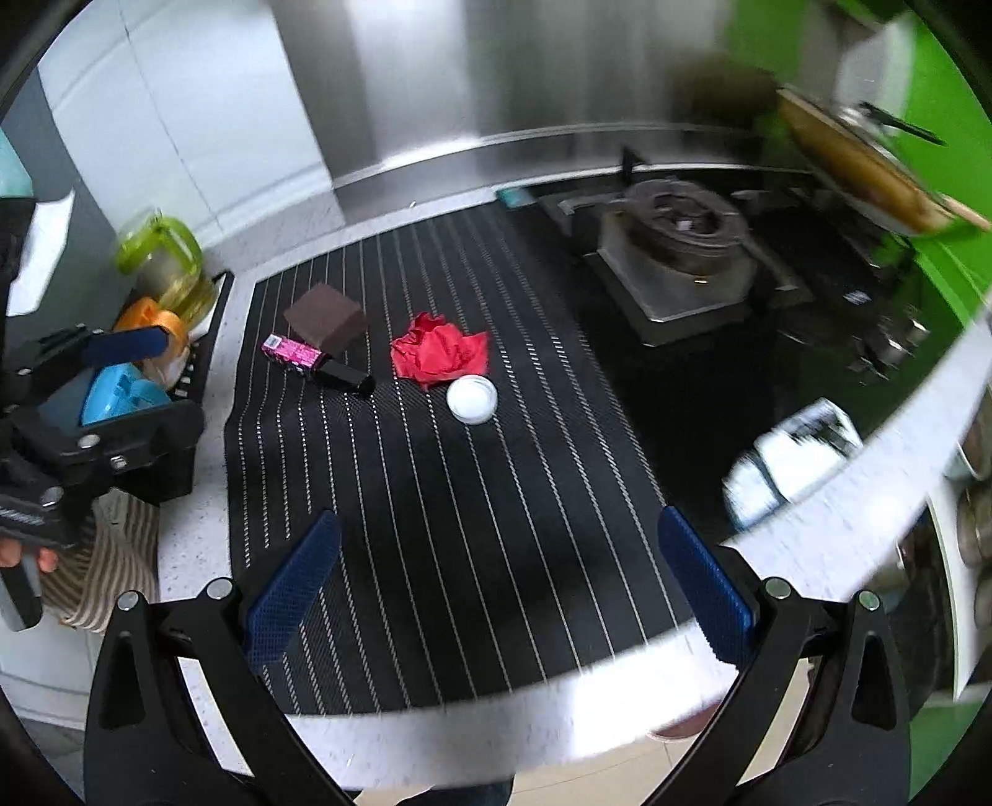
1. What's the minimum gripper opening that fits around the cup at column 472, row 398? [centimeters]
3.4 cm
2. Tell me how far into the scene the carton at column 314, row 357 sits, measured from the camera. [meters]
0.268 m
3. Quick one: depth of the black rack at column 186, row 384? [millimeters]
307 mm
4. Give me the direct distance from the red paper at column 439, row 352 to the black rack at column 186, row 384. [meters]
0.302 m
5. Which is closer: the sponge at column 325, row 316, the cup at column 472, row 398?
The cup
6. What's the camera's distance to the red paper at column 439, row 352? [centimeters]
23.5 cm
